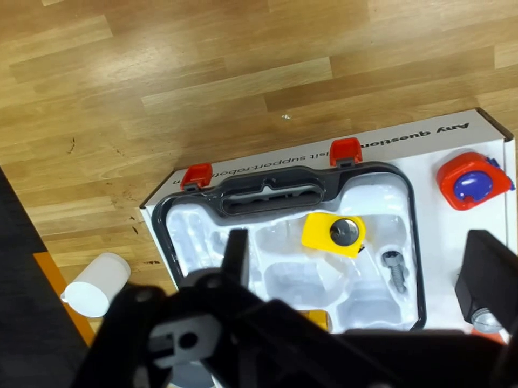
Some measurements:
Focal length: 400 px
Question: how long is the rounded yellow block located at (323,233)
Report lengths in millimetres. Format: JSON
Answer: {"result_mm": 65}

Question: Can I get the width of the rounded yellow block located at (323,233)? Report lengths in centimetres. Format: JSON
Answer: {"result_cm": 4.1}

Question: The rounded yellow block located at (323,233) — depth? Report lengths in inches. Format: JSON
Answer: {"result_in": 16.3}

